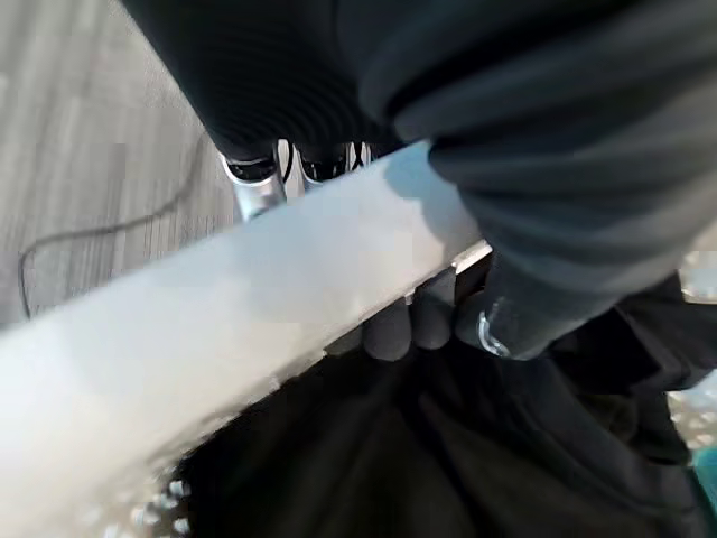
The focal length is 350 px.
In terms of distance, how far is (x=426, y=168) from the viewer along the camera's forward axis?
2.94 inches

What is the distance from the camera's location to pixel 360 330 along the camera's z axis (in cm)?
11.1

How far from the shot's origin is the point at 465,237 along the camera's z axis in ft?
0.279

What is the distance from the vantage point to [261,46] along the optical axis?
0.173 ft

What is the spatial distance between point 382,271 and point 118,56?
0.760m

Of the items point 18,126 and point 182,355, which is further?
point 18,126

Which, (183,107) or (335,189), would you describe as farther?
(183,107)

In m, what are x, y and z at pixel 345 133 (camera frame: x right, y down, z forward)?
(-0.004, -0.034, 0.076)

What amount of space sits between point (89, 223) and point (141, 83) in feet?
0.860

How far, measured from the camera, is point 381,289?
0.081 meters

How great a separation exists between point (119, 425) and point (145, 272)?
0.028 meters

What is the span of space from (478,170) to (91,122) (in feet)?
2.339

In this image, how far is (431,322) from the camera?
0.383 ft

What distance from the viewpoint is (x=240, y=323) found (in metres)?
0.068

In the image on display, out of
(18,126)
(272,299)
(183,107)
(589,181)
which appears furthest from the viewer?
(183,107)

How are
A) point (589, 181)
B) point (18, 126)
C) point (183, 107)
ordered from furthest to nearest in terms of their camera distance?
point (183, 107)
point (18, 126)
point (589, 181)

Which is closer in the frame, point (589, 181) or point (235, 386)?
point (589, 181)

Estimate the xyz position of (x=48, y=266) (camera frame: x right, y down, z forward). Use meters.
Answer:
(-0.451, -0.034, 0.498)

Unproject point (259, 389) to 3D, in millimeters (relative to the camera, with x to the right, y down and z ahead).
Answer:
(-24, 22, 78)

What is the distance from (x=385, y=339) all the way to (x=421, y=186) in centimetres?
5.2

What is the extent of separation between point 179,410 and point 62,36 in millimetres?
783

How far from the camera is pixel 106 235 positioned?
0.538 meters

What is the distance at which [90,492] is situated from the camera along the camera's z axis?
0.062m
